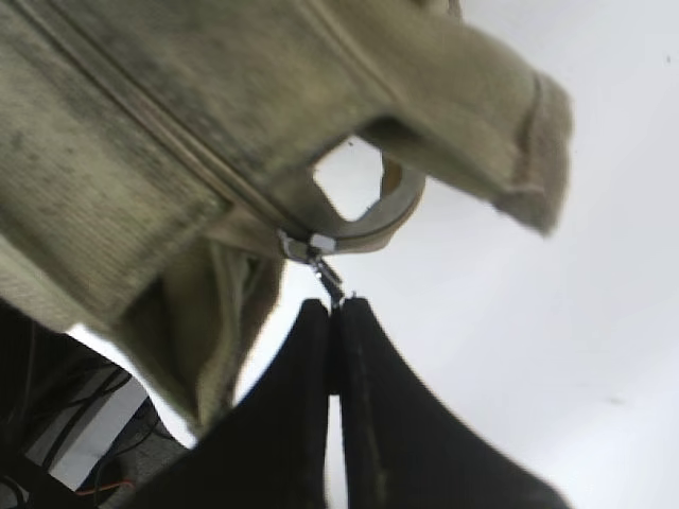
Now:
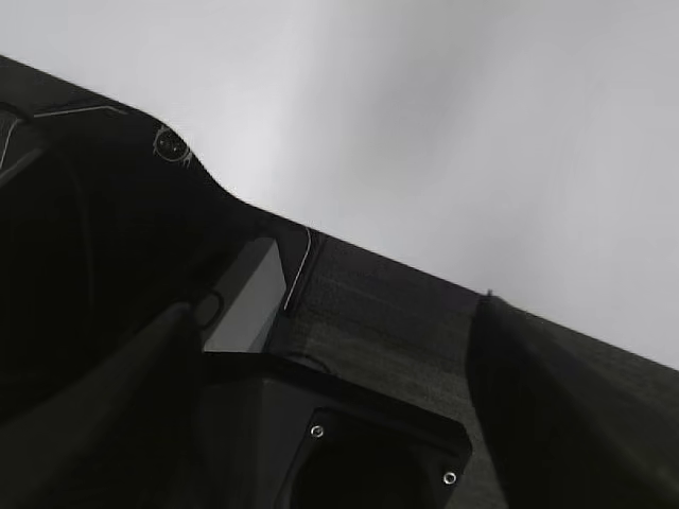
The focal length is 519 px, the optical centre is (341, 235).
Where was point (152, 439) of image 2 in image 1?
on the gripper
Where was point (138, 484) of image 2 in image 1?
on the gripper
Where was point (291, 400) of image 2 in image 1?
out of view
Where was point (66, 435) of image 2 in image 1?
on the gripper
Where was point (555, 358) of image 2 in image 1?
on the gripper
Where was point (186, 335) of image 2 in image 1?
on the gripper
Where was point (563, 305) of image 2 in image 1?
out of view
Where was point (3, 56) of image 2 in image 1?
out of view
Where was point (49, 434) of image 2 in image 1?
on the gripper
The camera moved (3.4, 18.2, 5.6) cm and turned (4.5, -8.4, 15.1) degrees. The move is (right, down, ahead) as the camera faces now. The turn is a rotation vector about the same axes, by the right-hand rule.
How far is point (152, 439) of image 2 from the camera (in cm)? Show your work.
Match in image 1: it moves with the camera, so can't triangulate
Estimated depth ≈ 9.2 cm
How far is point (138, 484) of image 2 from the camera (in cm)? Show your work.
Match in image 1: it moves with the camera, so can't triangulate
Estimated depth ≈ 8.6 cm
